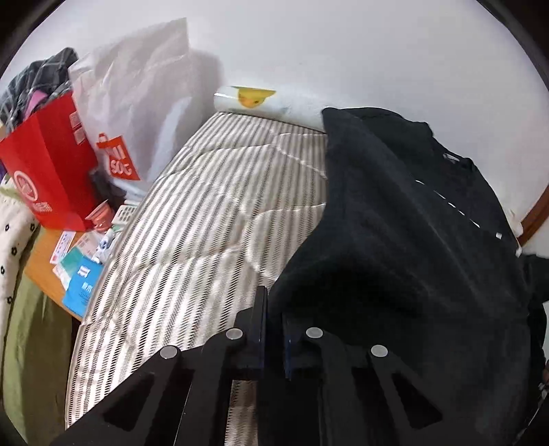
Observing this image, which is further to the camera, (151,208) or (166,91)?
(166,91)

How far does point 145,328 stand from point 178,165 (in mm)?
162

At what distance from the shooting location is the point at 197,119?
0.293 meters

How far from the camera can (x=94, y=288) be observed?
11.2 centimetres

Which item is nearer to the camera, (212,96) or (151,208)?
(151,208)

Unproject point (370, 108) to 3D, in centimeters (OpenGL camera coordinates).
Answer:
(15.5, 20.1, -25.6)

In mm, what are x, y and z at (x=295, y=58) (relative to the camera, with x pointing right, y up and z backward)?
(39, 280, -241)

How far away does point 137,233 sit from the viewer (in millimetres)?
145

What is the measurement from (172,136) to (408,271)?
345 mm

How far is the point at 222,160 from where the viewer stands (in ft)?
0.687

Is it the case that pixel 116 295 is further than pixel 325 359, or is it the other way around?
pixel 116 295

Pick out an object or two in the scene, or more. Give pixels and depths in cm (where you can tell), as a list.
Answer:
- striped mattress (205, 223): 16.0 cm
- black sweatshirt (394, 223)
- white shopping bag (137, 113): 21.7 cm
- blue tissue pack (82, 288)
- red paper bag (45, 164)
- bedside table (41, 260)

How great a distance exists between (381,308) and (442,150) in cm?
33.0

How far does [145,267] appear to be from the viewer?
0.131m

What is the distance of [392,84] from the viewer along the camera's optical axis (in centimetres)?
23.3

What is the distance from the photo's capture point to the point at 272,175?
0.673 feet

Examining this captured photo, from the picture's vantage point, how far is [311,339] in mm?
74
